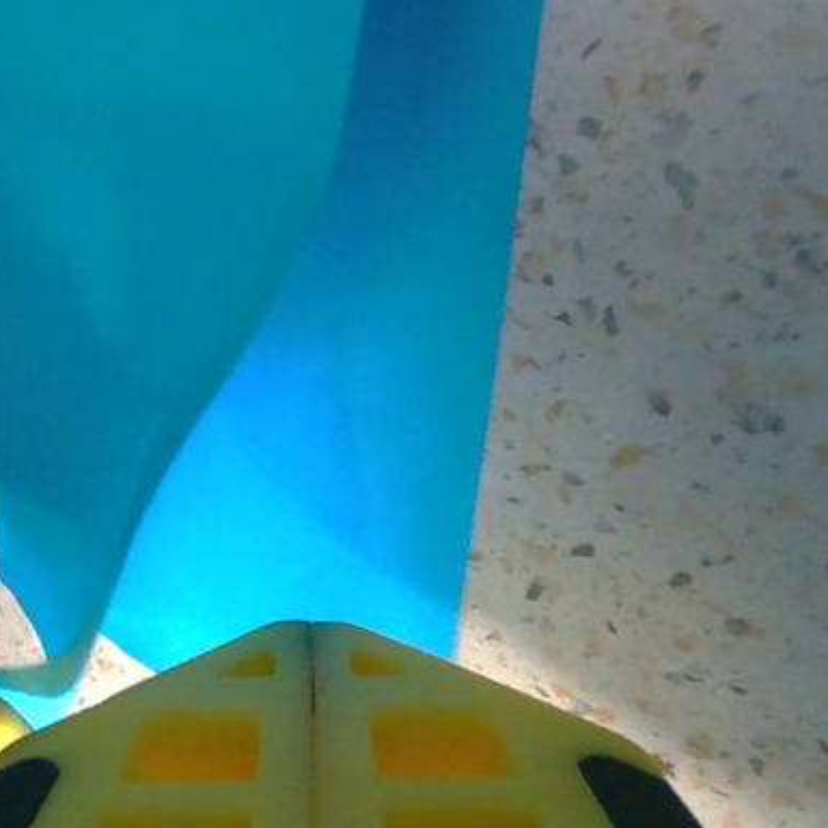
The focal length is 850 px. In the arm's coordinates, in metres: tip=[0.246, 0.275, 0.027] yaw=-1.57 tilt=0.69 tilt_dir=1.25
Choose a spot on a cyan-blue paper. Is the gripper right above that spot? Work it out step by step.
Cyan-blue paper: at (240, 48)
Where the gripper would land: (405, 595)
Gap right in the picture ≈ -0.023 m
Gap up in the picture ≈ 0.067 m
Picture right, in the arm's axes = (cos(yaw), sin(yaw)) = (cos(-1.57), sin(-1.57)) = (0.001, -1.000)
Picture up, in the arm's axes = (-sin(yaw), cos(yaw)) = (1.000, 0.001)
Move = gap right × picture right + gap up × picture up = -0.023 × (0.001, -1.000) + 0.067 × (1.000, 0.001) = (0.067, 0.023) m
Target = tip + move = (0.246, 0.275) + (0.067, 0.023) = (0.313, 0.298) m
Length of the move = √(0.067² + 0.023²) = 0.071 m
Lined up (within 0.02 m)? 0.071 ≥ 0.02, so no
